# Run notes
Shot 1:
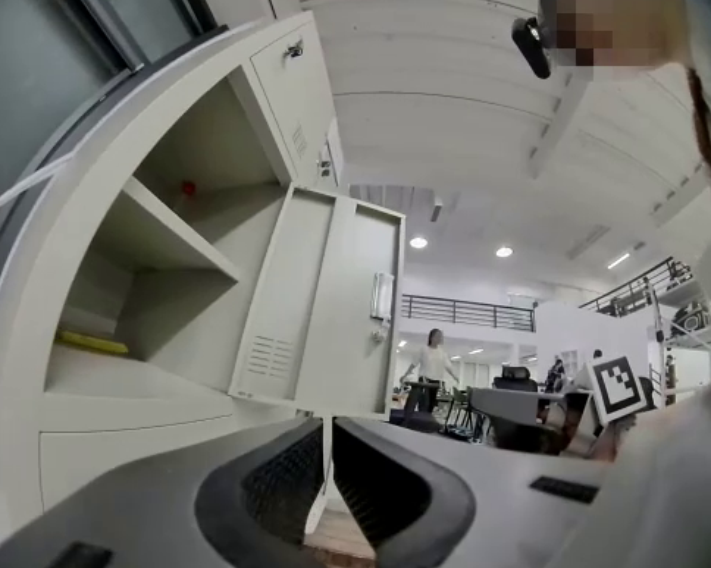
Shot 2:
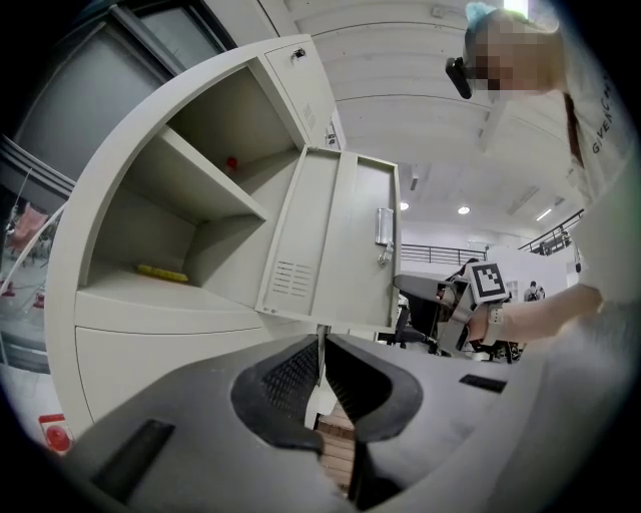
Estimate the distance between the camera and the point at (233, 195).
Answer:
10.0 inches
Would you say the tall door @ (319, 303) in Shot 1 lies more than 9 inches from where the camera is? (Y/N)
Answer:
Y
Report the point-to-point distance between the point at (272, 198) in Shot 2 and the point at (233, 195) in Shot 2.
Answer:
4.5 inches
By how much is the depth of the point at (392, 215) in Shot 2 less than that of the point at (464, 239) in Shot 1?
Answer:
218.3 inches
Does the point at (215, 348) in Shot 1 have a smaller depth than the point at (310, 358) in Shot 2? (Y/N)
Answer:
N
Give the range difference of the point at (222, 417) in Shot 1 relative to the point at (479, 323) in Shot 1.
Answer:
-257.5 inches
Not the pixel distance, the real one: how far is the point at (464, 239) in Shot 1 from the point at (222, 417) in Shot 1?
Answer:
260.6 inches
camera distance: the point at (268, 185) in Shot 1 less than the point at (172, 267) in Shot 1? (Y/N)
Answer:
N
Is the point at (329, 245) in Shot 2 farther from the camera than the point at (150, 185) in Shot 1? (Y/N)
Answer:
N
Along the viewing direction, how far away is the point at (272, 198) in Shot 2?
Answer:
13.9 inches
